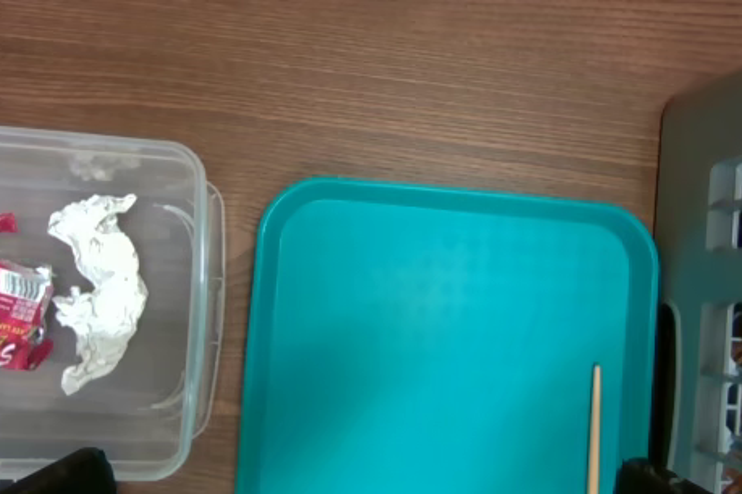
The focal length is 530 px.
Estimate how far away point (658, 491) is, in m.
0.08
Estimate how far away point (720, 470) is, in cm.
34.4
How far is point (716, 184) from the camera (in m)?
0.36
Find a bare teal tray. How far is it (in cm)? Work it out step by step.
Pixel: (448, 299)
Edge pixels: (246, 376), (649, 407)
Size in pixels = √((649 - 246)² + (407 - 376)²) = 404 px
Actual size ≈ 30.5 cm
Depth = focal length · actual size / size in pixels = 530 · 30.5 / 404 = 40.0 cm
